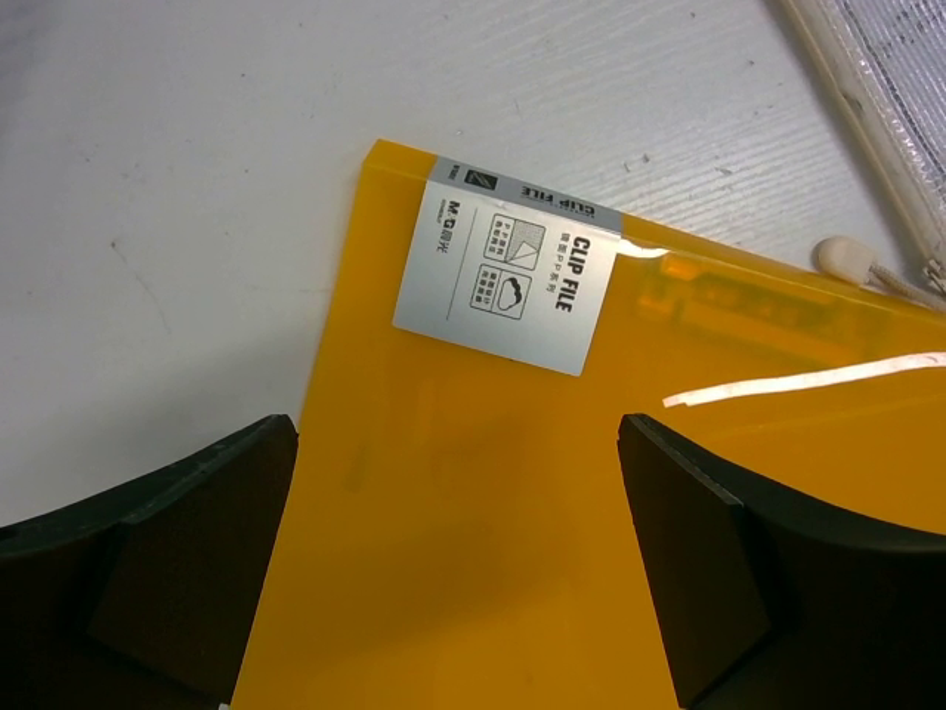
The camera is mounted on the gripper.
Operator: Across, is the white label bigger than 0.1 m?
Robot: no
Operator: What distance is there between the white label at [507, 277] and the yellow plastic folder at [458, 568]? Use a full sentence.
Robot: The white label at [507, 277] and the yellow plastic folder at [458, 568] sit about 0.113 m from each other.
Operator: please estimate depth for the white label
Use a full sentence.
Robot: The distance between the camera and the white label comes out to 0.201 m.
